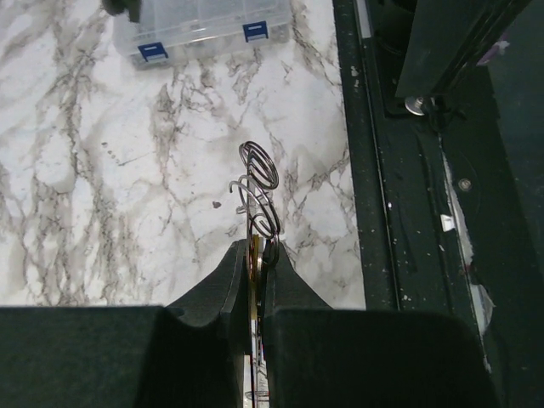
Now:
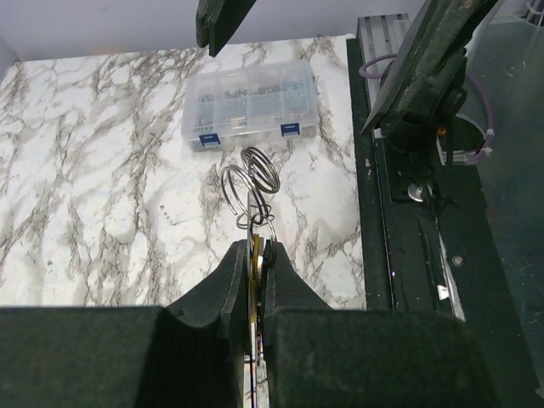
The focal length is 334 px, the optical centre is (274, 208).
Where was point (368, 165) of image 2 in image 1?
[355, 74]
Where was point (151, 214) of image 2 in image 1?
[92, 154]
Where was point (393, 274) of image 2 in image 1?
[390, 205]
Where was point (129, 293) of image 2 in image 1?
[77, 252]
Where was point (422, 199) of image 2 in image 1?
[422, 112]
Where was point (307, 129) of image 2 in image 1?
[277, 31]
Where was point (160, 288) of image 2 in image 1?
[113, 243]
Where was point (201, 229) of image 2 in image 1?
[156, 167]
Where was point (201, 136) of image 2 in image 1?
[141, 47]
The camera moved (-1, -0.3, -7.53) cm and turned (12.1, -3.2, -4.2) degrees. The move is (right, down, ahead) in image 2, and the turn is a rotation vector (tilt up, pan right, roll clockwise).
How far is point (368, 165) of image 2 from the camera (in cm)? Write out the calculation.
Same point in image 1: (355, 74)
Lens distortion: small
Corrected for the turn = (355, 74) rotated by (-12.1, 3.2, 4.2) degrees = (377, 156)
Shift in x = 377 − 368 = 9 px, too small to triangulate
Estimated depth ≈ 47.4 cm
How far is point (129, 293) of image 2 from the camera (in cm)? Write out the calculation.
Same point in image 1: (77, 252)
Lens distortion: small
Corrected for the turn = (77, 252) rotated by (-12.1, 3.2, 4.2) degrees = (88, 310)
Shift in x = 88 − 129 = -41 px
Pixels from centre = 88 − 274 = -186 px
Depth = (focal length × move right − pixels from centre × move ahead) / shift = (334 × (-1) − (-186) × (-7.53)) / (-41) = (-334 − 1400.58) / (-41) = -1734.58 / (-41) = 42.3 cm
